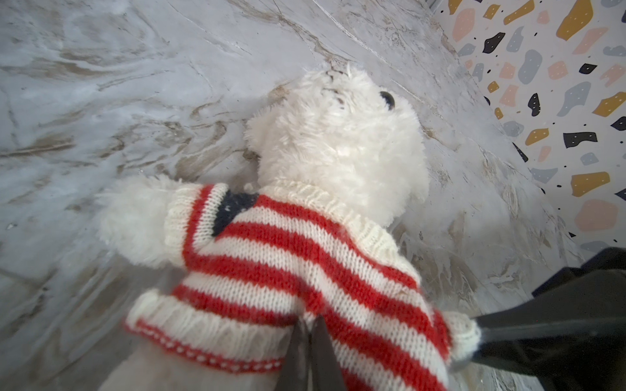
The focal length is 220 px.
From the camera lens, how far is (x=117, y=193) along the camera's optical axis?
0.112m

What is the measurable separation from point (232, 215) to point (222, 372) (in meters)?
0.059

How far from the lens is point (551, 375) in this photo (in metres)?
0.114

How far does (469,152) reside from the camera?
1.204ft

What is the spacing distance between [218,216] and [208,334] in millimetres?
47

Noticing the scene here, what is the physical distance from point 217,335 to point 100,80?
7.91 inches

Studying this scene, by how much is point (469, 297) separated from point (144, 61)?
38.4cm

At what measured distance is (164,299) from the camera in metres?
0.089

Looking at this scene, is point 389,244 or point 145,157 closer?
point 389,244

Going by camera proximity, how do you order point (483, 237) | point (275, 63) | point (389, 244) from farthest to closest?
point (483, 237) > point (275, 63) > point (389, 244)

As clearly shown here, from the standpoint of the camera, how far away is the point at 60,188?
13.4 centimetres

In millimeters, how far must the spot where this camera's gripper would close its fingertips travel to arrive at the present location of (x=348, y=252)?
37

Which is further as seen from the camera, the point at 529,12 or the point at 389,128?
the point at 529,12

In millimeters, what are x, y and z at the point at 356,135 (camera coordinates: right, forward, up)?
(26, 123, 37)

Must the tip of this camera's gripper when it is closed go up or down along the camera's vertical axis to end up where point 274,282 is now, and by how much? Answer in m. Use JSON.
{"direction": "up", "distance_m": 0.022}

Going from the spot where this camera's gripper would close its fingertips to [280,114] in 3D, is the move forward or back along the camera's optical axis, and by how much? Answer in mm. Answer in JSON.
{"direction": "forward", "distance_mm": 38}

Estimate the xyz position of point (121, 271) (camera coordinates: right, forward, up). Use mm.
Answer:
(-112, 132, -37)

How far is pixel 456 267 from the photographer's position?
0.252 meters

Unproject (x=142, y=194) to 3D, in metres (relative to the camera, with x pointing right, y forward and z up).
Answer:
(-0.084, 0.111, 0.005)

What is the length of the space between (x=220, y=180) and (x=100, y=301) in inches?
3.88

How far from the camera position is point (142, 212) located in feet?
0.359

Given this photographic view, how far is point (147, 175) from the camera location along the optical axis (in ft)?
0.511

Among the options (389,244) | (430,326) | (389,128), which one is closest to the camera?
(430,326)

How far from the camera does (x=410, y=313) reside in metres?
0.092

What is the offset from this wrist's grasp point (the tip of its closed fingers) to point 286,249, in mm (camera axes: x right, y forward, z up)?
(-9, 1, 33)

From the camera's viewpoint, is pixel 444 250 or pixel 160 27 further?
pixel 444 250

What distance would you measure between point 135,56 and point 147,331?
0.681ft
